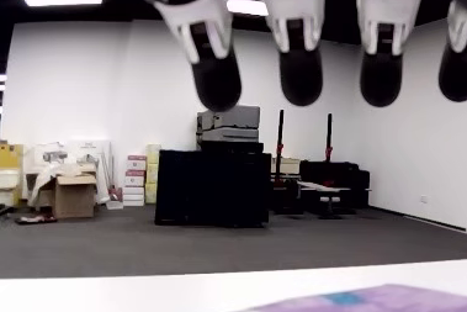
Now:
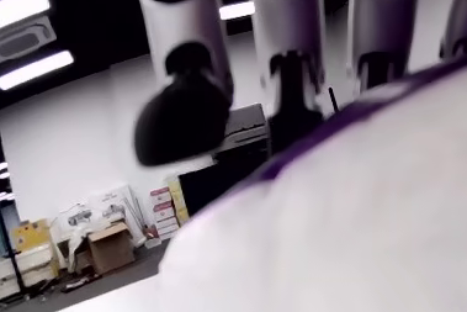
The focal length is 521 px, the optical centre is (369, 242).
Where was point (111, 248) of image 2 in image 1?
[74, 196]
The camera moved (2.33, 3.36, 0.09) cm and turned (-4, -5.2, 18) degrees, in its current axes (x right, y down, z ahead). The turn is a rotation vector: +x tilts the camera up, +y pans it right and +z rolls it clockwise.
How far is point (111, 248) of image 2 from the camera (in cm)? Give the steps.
In image 1: (74, 196)
Lens distortion: too large to triangulate
Depth by eye ≈ 469.2 cm
